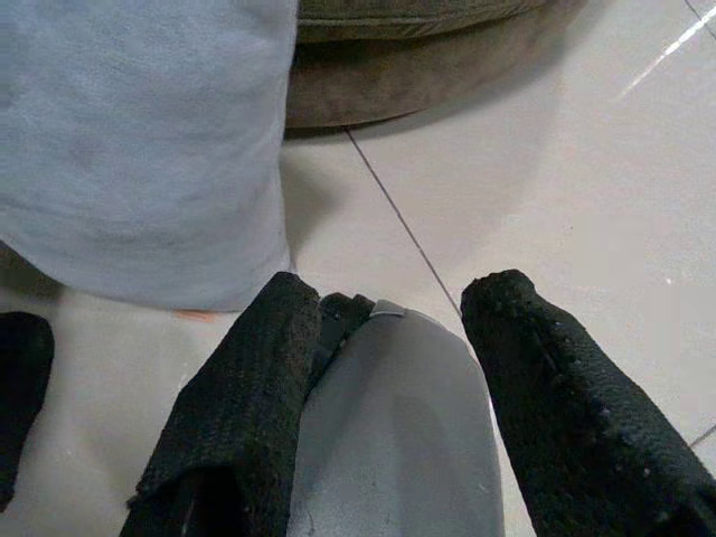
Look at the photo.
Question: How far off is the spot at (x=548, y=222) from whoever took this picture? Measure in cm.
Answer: 57.6

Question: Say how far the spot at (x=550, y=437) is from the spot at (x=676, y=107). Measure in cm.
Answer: 80.0

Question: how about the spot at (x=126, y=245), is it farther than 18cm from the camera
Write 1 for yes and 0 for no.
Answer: 1

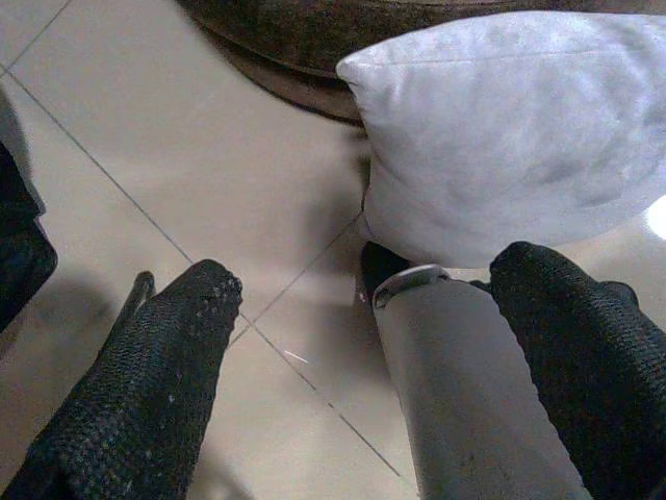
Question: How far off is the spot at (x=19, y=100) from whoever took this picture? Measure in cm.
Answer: 70.7

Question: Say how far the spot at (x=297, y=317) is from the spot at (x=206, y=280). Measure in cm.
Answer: 55.7

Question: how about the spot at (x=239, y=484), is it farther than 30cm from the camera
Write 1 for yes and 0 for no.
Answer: 1

